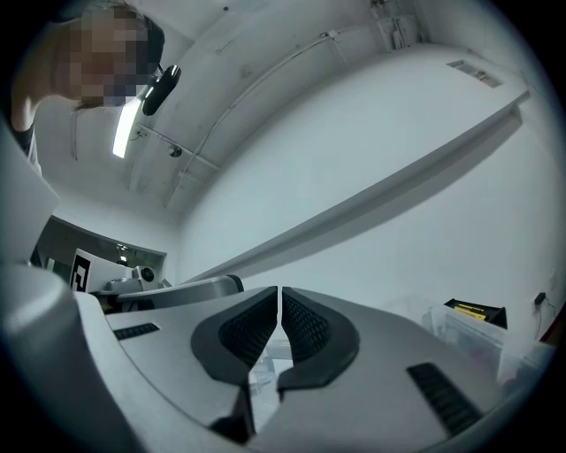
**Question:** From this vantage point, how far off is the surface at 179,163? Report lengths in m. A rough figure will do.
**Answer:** The surface at 179,163 sits 1.9 m from the camera.

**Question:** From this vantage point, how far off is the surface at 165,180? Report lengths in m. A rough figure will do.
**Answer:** The surface at 165,180 sits 2.1 m from the camera.

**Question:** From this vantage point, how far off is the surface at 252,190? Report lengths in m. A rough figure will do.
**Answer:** The surface at 252,190 sits 1.2 m from the camera.

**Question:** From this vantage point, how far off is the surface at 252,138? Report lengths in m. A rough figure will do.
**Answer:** The surface at 252,138 sits 1.6 m from the camera.

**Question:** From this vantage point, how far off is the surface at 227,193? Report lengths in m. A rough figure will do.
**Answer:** The surface at 227,193 sits 1.5 m from the camera.

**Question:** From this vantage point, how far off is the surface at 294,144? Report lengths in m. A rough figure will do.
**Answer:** The surface at 294,144 sits 1.0 m from the camera.

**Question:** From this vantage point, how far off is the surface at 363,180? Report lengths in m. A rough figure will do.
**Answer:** In camera coordinates, the surface at 363,180 has a depth of 0.6 m.

